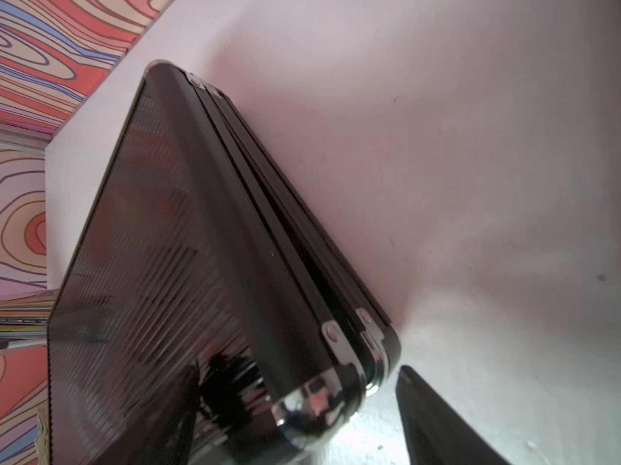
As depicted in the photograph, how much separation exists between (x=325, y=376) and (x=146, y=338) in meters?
0.121

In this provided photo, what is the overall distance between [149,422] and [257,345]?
34mm

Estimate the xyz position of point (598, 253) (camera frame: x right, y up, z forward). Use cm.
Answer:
(10.8, -0.7, 10.3)

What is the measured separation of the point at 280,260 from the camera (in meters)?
0.107

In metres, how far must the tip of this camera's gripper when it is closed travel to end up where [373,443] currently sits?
0.086

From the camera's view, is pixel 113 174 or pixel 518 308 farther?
pixel 113 174

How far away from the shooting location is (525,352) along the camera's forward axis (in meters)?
0.114

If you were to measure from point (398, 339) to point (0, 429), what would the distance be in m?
0.757

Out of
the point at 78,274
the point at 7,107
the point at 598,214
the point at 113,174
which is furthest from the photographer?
the point at 7,107

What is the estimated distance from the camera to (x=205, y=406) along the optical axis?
4.16 inches

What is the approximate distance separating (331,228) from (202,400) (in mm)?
105

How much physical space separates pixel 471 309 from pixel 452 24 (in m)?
0.128

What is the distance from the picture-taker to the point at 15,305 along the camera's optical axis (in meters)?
0.387

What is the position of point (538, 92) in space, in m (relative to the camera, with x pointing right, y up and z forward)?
(0.094, 0.054, 0.113)

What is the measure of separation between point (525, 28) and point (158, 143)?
0.617 feet

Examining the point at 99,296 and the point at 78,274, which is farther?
the point at 78,274

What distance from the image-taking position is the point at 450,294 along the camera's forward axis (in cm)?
12.8

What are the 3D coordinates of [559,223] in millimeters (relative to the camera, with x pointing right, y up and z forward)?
(99, 3, 109)

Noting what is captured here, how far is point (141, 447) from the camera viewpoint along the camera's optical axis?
0.190 feet

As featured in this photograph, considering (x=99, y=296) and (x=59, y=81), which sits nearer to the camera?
(x=99, y=296)

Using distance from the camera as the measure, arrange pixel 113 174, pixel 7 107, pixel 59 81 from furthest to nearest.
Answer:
pixel 7 107, pixel 59 81, pixel 113 174

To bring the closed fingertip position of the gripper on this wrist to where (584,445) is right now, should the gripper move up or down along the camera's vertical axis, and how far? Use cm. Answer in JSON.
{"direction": "down", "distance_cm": 2.5}

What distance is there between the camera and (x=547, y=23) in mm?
113

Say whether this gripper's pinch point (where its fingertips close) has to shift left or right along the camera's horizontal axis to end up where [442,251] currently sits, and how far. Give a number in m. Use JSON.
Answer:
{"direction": "right", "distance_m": 0.068}

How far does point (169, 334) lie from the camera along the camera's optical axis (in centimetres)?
13.2

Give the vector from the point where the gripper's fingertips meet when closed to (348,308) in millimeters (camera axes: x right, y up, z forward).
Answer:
(21, 20, 19)

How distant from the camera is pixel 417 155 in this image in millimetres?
137
